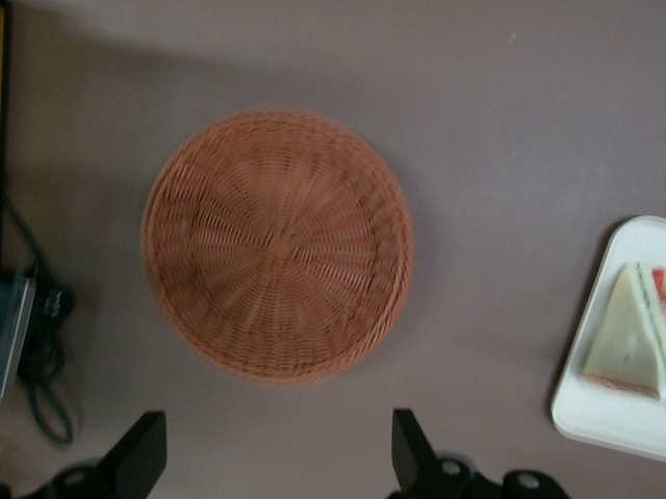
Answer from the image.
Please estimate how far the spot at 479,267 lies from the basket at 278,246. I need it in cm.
It's about 23.1 centimeters.
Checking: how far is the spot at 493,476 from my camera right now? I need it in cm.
It's about 50.4 centimeters away.
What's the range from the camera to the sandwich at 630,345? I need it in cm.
Somewhere near 44.6 centimeters.
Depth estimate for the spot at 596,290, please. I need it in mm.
It's about 449 millimeters away.
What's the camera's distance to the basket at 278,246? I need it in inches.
It's 18.3 inches away.
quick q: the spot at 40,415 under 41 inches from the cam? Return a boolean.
True
